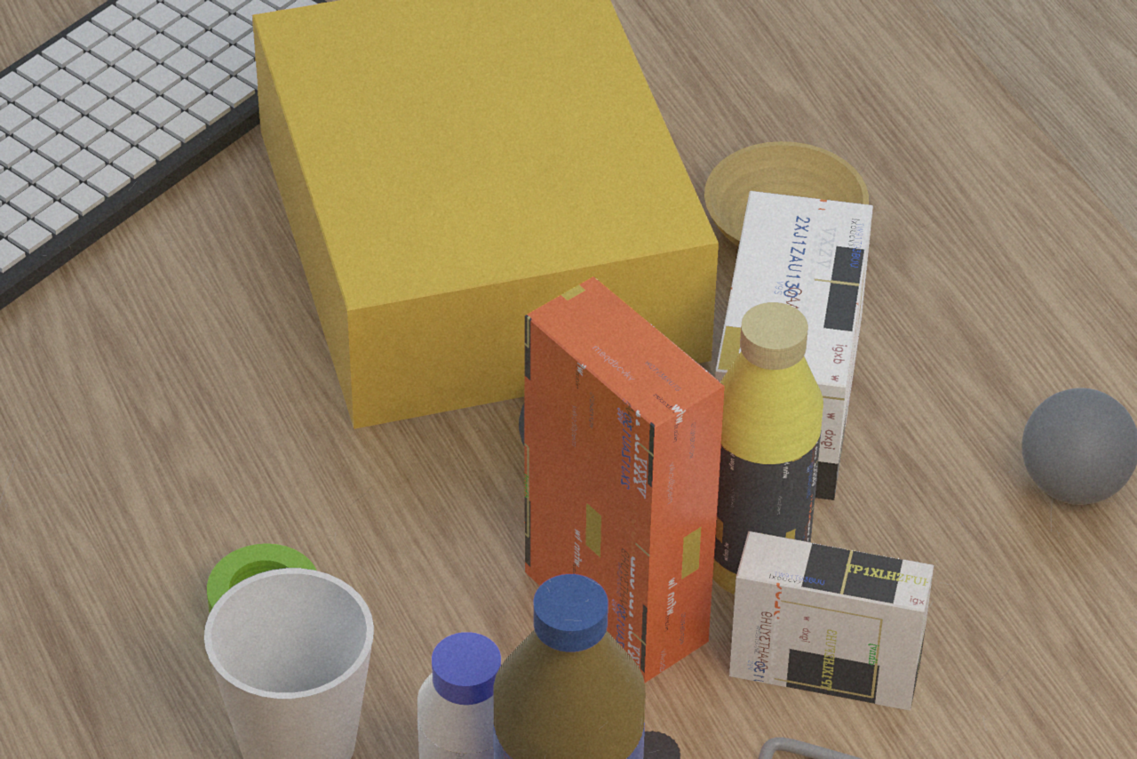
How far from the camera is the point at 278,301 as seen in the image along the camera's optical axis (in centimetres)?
169.3

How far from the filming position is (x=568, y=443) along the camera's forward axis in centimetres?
146.4

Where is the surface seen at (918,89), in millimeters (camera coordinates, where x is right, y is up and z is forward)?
(195, 161, 1816)

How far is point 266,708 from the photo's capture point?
4.653ft

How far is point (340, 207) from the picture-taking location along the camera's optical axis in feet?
5.314

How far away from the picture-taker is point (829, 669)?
59.07 inches

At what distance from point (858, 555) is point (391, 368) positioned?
0.267m

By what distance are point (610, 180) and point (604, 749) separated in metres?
0.393

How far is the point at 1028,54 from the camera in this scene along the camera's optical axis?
2.930 metres

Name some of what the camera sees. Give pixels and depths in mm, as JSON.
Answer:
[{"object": "ball", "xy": [1080, 446], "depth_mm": 1559}, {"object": "cup", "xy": [291, 655], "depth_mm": 1489}]

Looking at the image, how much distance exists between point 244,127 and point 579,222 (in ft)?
0.827

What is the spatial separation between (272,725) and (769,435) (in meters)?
0.258

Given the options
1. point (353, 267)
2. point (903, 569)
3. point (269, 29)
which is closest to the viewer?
point (903, 569)

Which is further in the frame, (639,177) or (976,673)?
(639,177)

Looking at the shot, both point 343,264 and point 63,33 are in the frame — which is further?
point 63,33

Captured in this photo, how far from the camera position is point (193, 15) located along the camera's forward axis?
1828 mm

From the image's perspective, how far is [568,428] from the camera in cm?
145.8

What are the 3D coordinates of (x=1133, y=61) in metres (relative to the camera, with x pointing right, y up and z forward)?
(0.506, 0.285, 2.925)
